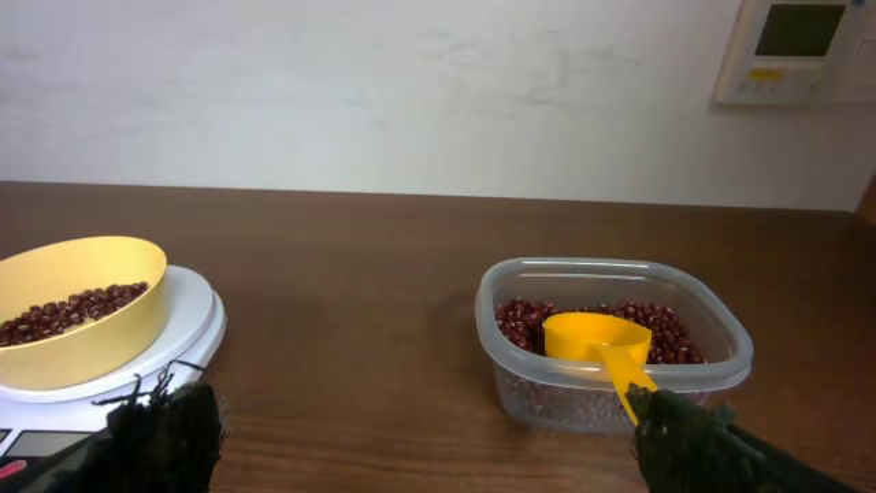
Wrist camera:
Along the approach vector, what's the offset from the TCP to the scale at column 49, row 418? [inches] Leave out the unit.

4.9

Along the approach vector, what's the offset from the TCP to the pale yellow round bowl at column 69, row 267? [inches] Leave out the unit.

8.3

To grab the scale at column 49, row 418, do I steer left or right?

left

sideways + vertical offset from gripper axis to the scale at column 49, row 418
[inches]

9.1 left; 5.2 down

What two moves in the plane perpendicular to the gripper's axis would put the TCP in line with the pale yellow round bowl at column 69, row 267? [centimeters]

26.7 left; 7.6 down

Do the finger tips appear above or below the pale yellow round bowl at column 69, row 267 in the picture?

below

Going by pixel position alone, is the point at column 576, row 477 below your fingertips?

yes

